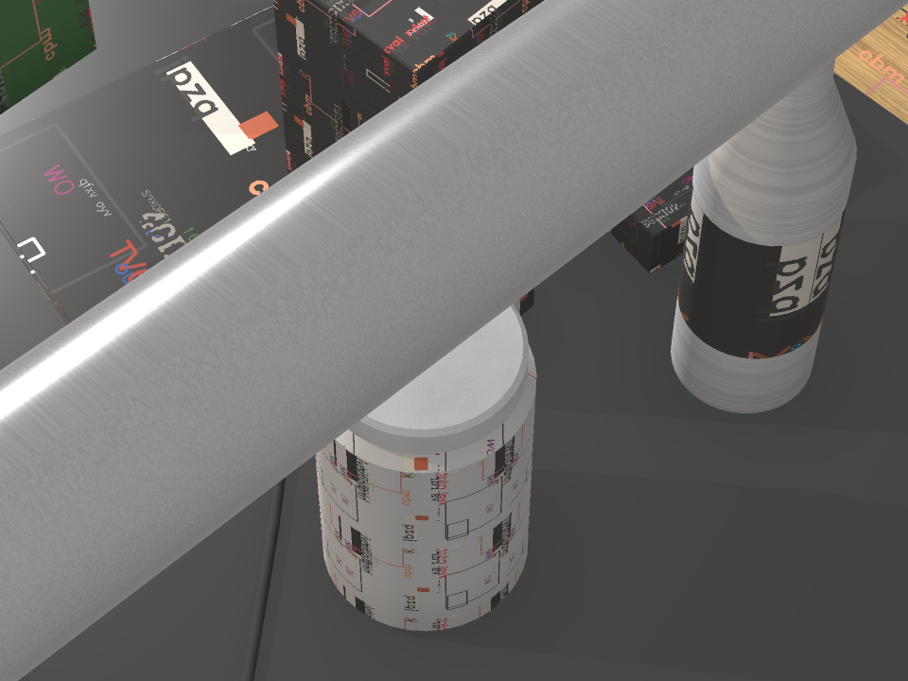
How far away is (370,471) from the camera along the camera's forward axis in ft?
2.913

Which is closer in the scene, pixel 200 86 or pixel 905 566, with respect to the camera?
pixel 905 566

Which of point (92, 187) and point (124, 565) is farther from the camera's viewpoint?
point (92, 187)

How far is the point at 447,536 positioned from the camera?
0.918 meters

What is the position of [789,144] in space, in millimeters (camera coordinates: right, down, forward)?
(122, -71, 912)

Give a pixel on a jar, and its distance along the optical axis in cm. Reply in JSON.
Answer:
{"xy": [436, 487], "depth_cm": 88.9}

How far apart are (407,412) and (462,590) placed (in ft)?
0.364

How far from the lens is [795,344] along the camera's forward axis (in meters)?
1.008

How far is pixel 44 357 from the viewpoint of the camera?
19.72 inches

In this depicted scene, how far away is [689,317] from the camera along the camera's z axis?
101.2 cm

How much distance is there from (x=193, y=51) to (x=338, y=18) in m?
0.264

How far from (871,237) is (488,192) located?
58.2 centimetres

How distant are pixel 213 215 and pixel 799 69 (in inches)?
20.60

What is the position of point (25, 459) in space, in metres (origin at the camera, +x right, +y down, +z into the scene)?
(-0.082, 0.023, 0.481)

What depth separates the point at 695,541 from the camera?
1.006m

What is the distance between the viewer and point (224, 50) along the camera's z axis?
1.143 meters

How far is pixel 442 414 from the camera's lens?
87.1 cm

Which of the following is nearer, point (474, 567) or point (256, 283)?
point (256, 283)
